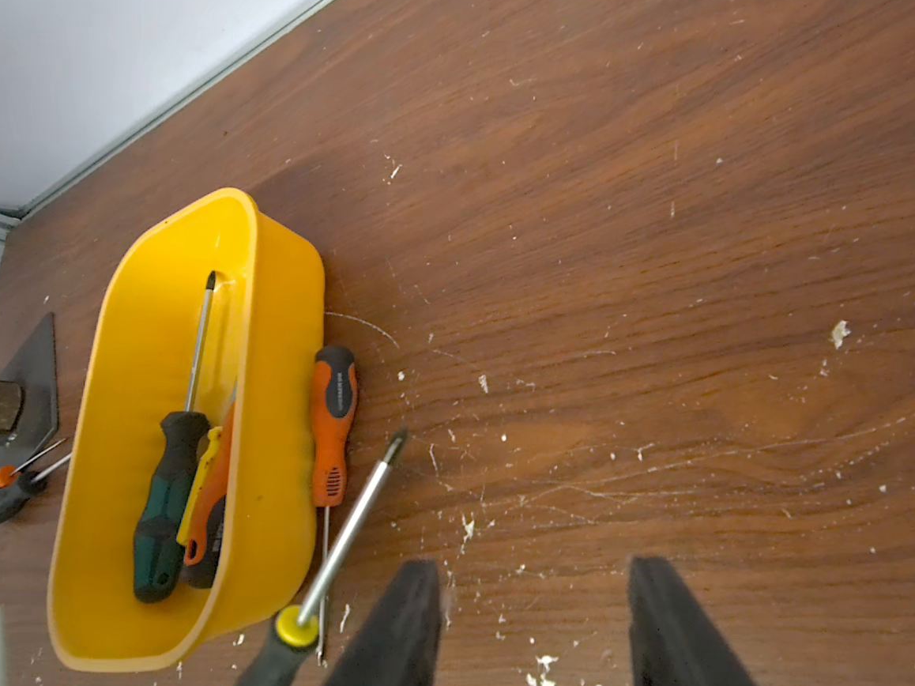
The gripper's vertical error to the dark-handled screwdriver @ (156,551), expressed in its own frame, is 201 millimetres down.
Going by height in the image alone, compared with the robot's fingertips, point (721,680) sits lower.
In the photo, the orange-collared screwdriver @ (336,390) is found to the left of the gripper.
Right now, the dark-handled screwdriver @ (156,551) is 346 millimetres from the gripper tips.
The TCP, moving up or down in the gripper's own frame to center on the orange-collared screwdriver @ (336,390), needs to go 101 millimetres down.
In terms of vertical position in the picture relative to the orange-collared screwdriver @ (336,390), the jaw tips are further down.
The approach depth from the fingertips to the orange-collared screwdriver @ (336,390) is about 191 millimetres.
